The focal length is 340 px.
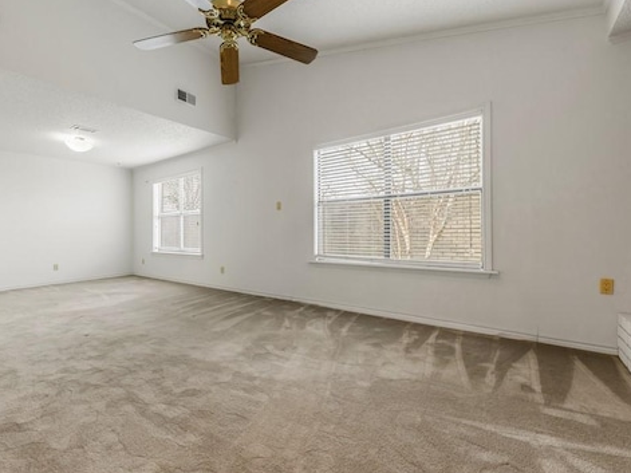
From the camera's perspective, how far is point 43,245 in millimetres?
5529

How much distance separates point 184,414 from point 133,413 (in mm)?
272

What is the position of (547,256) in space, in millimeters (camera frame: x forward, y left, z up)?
(3024, -1906, -160)

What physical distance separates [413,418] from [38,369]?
2436 mm

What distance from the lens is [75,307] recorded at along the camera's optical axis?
395 cm

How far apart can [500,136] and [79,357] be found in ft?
12.9

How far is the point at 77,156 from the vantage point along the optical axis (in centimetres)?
565

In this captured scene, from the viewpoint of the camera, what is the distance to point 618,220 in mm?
2813

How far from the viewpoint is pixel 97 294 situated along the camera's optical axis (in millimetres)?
4847

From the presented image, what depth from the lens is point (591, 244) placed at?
9.48ft

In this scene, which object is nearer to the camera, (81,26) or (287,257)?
(81,26)

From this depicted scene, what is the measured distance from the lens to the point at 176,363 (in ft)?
7.72

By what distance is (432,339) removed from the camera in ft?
10.1

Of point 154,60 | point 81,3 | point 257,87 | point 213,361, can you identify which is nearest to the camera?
point 213,361

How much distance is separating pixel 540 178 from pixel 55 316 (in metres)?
4.99

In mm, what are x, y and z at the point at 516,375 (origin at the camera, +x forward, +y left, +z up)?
(2372, -1292, -906)

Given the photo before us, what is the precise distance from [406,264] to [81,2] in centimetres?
413

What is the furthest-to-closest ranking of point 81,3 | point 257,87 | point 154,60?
point 257,87
point 154,60
point 81,3

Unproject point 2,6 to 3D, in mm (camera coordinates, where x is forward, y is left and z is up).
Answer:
(2475, 2586, 1899)

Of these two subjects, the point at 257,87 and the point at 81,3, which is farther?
the point at 257,87

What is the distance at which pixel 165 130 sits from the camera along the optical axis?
14.2ft

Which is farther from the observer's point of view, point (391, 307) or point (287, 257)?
point (287, 257)

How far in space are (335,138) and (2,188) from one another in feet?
17.8
